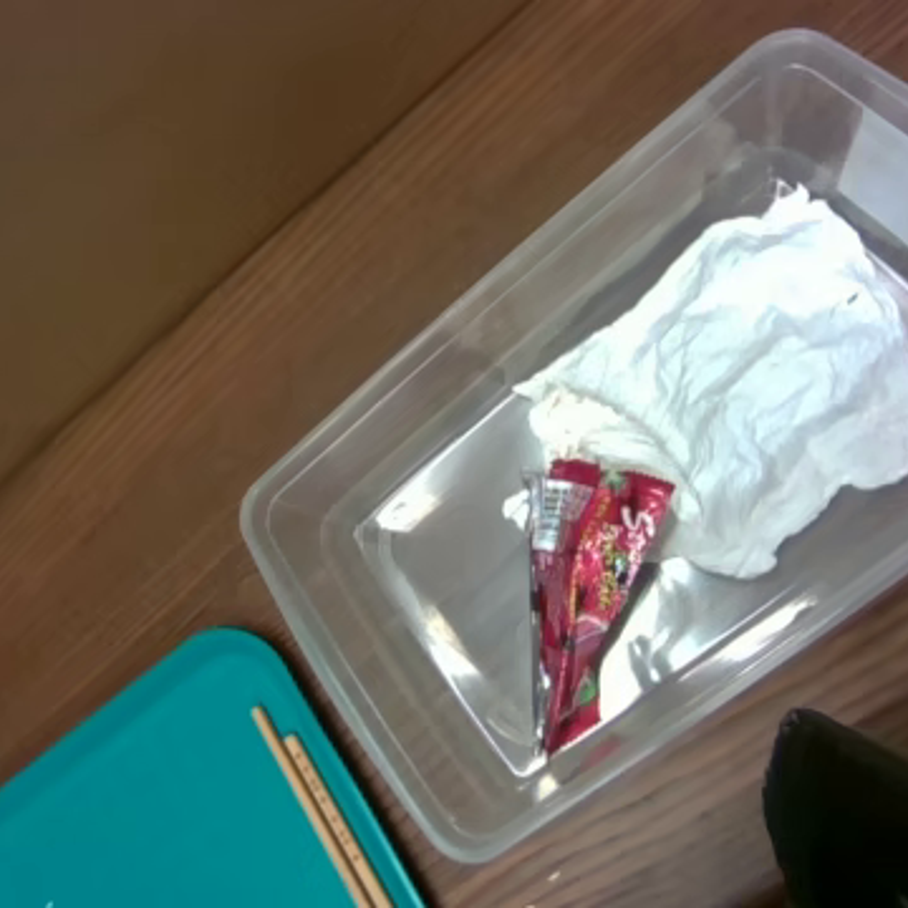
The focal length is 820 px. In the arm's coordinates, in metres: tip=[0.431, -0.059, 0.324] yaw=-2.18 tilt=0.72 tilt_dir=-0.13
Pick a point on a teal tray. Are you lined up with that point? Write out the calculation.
Teal tray: at (152, 818)
Spot straight below the gripper: (632, 650)
Offset right in the picture ≈ -0.276 m
Offset up in the picture ≈ -0.104 m
Picture right, in the arm's axes = (cos(yaw), sin(yaw)) = (cos(-2.18), sin(-2.18)) = (-0.572, -0.820)
Picture up, in the arm's axes = (-sin(yaw), cos(yaw)) = (0.820, -0.572)
Move = offset right × picture right + offset up × picture up = -0.276 × (-0.572, -0.820) + (-0.104) × (0.820, -0.572) = (0.073, 0.286) m
Goal = tip + move = (0.431, -0.059) + (0.073, 0.286) = (0.504, 0.227) m
Length of the move = √(0.073² + 0.286²) = 0.295 m
Lined up (within 0.02 m)? 0.295 ≥ 0.02, so no
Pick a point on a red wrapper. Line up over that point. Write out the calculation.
Red wrapper: at (599, 515)
Spot straight below the gripper: (632, 650)
Offset right in the picture ≈ -0.007 m
Offset up in the picture ≈ 0.060 m
Picture right, in the arm's axes = (cos(yaw), sin(yaw)) = (cos(-2.18), sin(-2.18)) = (-0.572, -0.820)
Picture up, in the arm's axes = (-sin(yaw), cos(yaw)) = (0.820, -0.572)
Move = offset right × picture right + offset up × picture up = -0.007 × (-0.572, -0.820) + 0.060 × (0.820, -0.572) = (0.053, -0.029) m
Goal = tip + move = (0.431, -0.059) + (0.053, -0.029) = (0.484, -0.088) m
Length of the move = √(0.053² + (-0.029)²) = 0.060 m
Lined up to begin with (within 0.02 m)? 0.060 ≥ 0.02, so no
